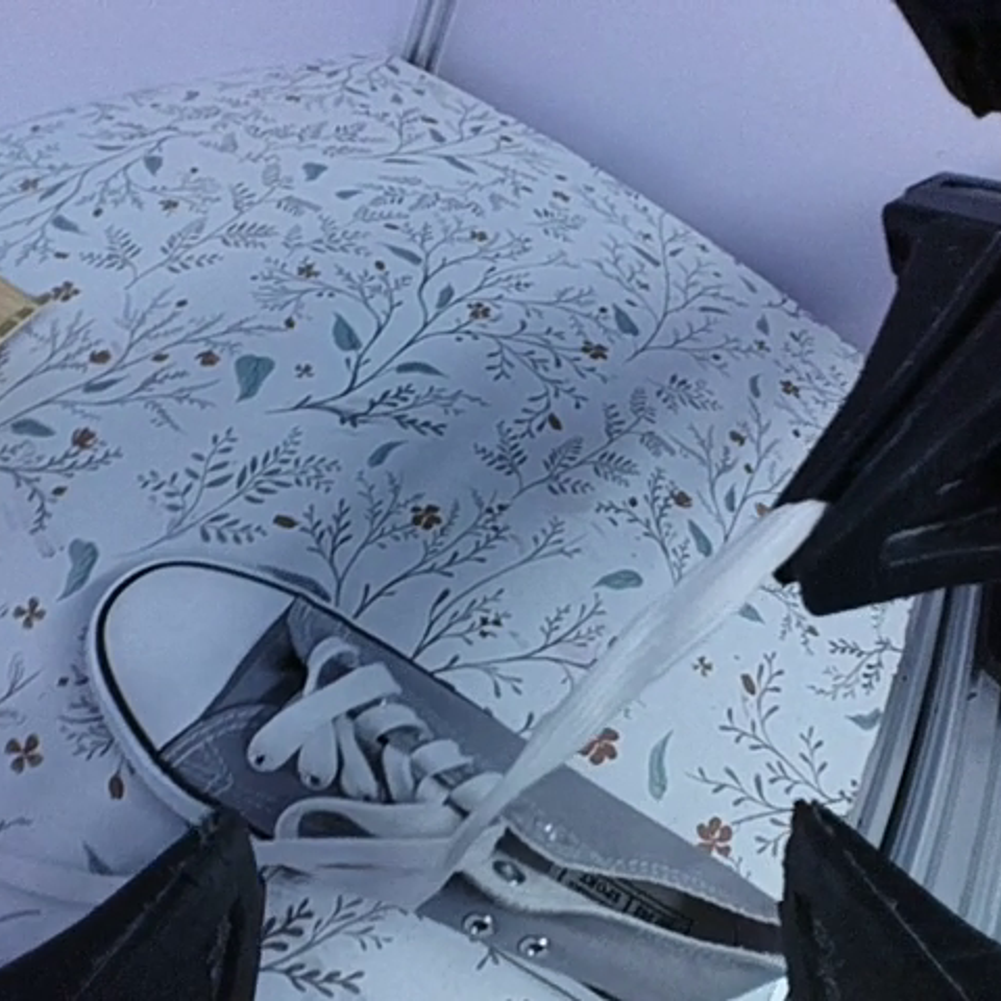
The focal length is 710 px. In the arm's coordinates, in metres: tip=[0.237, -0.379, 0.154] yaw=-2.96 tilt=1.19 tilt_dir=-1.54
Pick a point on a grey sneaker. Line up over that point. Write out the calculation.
Grey sneaker: pixel (253, 703)
Spot straight below the gripper: (367, 931)
Gap right in the image: about -0.046 m
Gap up in the image: about 0.056 m
Image right, in the arm's axes = (cos(yaw), sin(yaw)) = (cos(-2.96), sin(-2.96)) = (-0.984, -0.181)
Image up, in the arm's axes = (-sin(yaw), cos(yaw)) = (0.181, -0.984)
Move = gap right * image right + gap up * image up = -0.046 * (-0.984, -0.181) + 0.056 * (0.181, -0.984) = (0.055, -0.047) m
Target = tip + move = (0.237, -0.379) + (0.055, -0.047) = (0.292, -0.426) m
Distance to move = sqrt(0.055^2 + (-0.047)^2) = 0.072 m
Lined up before the move (within 0.02 m)? 0.072 >= 0.02, so no
